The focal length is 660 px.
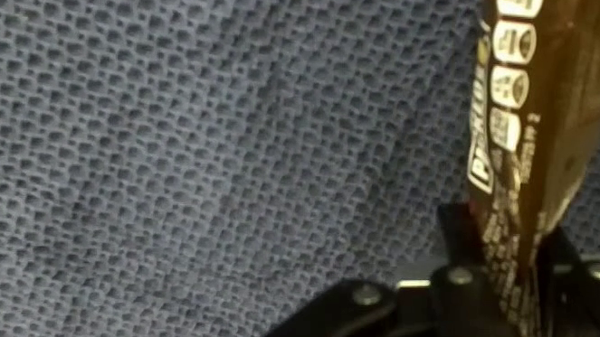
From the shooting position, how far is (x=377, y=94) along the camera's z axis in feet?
0.598

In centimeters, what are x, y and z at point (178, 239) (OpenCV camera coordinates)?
(-3.6, 2.1, 20.3)

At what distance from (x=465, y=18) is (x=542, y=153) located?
60 mm

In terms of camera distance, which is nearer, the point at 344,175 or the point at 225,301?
the point at 344,175

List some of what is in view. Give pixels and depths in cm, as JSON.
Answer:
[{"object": "dark blue cloth", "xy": [106, 130], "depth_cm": 19.0}, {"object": "brown wrapped bar", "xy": [558, 40], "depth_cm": 11.0}]

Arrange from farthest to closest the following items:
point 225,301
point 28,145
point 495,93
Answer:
point 225,301
point 28,145
point 495,93

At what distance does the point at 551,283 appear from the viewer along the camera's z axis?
0.129m

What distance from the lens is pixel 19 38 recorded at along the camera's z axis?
0.598 ft

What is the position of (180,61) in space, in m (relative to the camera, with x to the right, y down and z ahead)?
(-0.031, -0.028, 0.181)

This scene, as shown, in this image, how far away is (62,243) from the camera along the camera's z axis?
0.207m

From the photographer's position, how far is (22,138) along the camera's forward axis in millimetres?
193

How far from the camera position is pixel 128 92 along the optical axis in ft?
0.607

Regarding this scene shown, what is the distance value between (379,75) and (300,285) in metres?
0.073

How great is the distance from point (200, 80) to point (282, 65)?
0.073 ft

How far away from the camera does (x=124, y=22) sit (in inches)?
6.93

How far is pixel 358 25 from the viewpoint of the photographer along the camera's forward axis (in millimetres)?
175

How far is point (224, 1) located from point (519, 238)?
0.312ft

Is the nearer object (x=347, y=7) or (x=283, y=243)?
(x=347, y=7)
